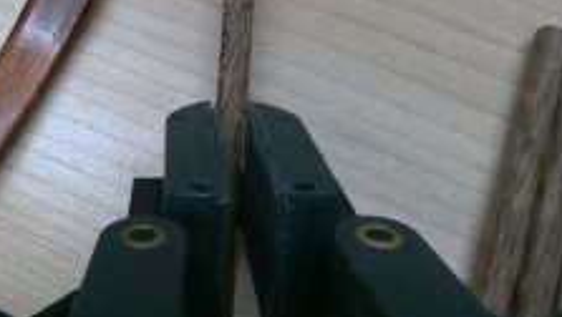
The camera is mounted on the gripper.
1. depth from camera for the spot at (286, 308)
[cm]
~8.0cm
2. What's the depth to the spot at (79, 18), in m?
~0.121m
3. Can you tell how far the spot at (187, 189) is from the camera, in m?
~0.075m
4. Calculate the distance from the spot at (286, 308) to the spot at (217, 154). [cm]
~2.4cm
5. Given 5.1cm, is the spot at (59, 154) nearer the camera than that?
no
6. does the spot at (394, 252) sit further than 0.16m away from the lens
no
